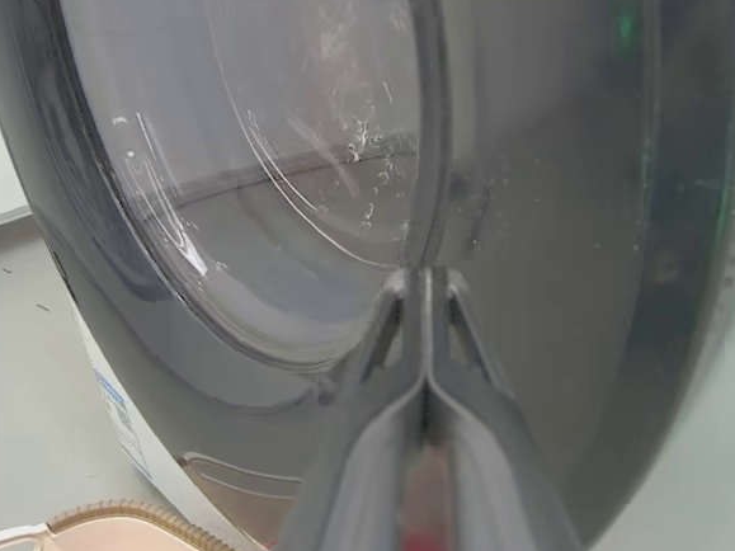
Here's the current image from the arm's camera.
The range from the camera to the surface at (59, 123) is 356 mm.
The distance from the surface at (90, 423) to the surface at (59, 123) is 447 mm.
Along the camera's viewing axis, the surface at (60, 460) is 657 mm out.
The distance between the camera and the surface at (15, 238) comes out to 1146 mm.
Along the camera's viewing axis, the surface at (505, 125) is 141 mm out.
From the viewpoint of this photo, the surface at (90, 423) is 703 mm away.
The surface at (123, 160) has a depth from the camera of 353 mm.
